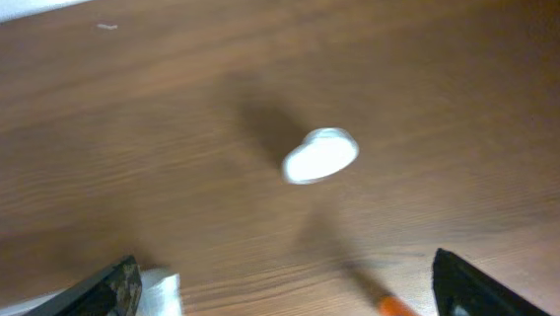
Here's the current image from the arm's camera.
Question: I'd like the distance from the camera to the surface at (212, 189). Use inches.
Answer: 14.9

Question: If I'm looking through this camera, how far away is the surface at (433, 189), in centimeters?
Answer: 38.1

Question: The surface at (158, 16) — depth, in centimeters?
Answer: 41.3

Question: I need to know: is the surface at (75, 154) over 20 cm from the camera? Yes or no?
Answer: Yes

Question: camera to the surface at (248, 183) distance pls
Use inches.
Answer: 15.0

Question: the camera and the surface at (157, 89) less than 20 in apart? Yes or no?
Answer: Yes

